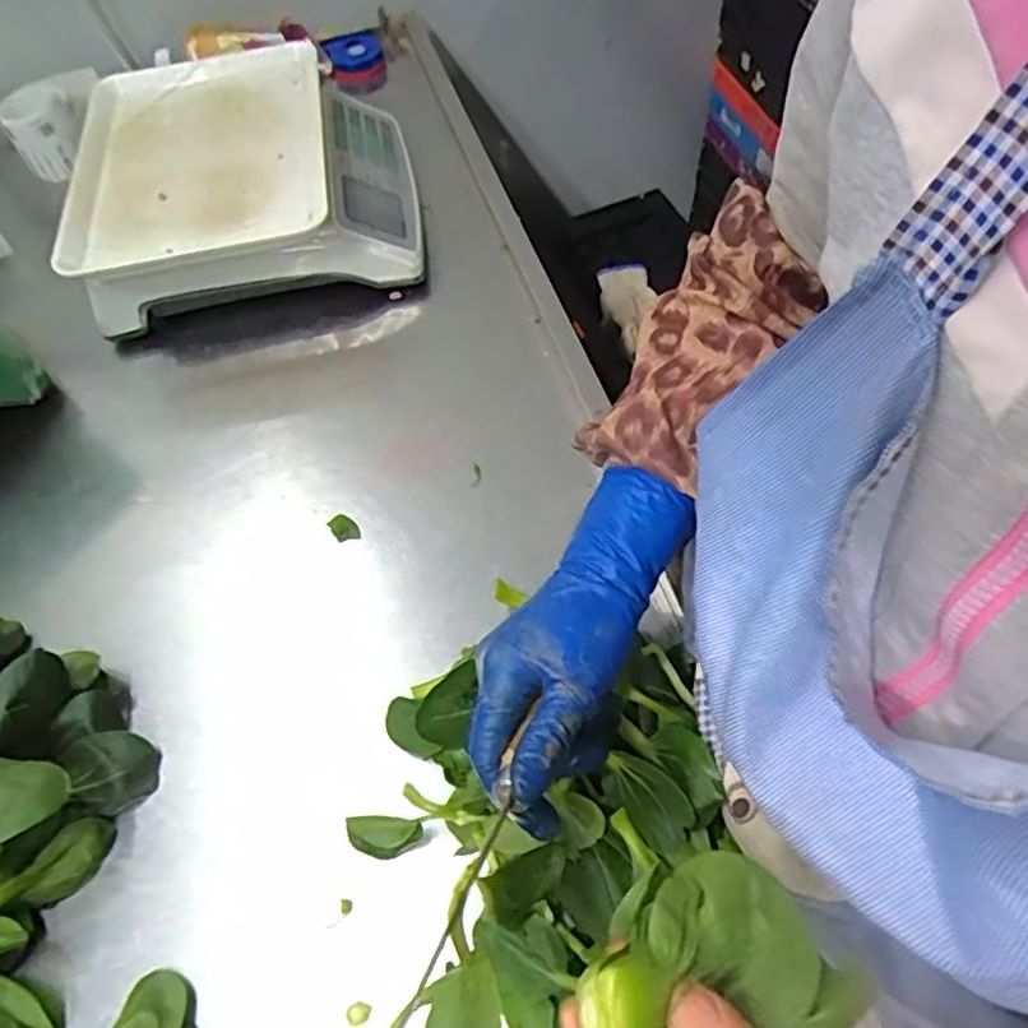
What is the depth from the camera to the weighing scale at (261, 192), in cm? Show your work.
Edges: (50, 258), (417, 189)
Real span across the line of sight ≈ 33.7 cm
Span in the image = √((417 - 50)² + (258 - 189)²) = 373 px
Focal length ≈ 730 px
Depth = focal length × real span / span in the image = 730 × 33.7 / 373 = 66.0 cm
